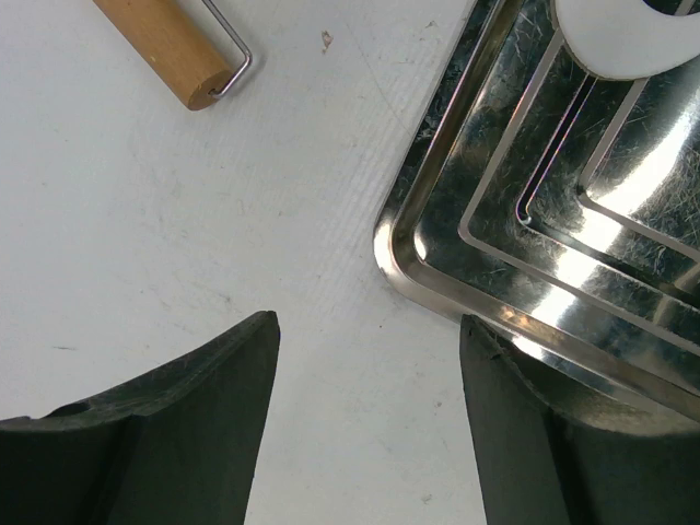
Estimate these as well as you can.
### From this vantage point, how far off is the metal tray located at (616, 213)? Roughly is fine.
0.24 meters

### Which direction and how far sideways to align the fingertips with the metal tray? Roughly is fine.
right: 0.12 meters

### how far sideways is the wooden rolling pin from the tool tip
Roughly is fine.
left: 0.11 meters

### What is the depth value of the wooden rolling pin? Roughly is fine.
0.23 meters

